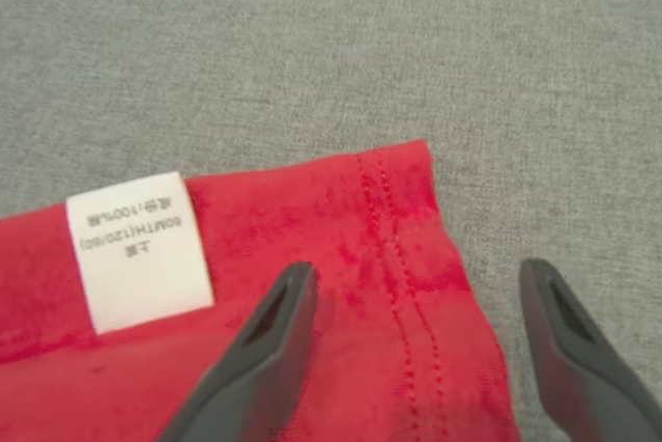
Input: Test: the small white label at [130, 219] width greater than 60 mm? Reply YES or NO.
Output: NO
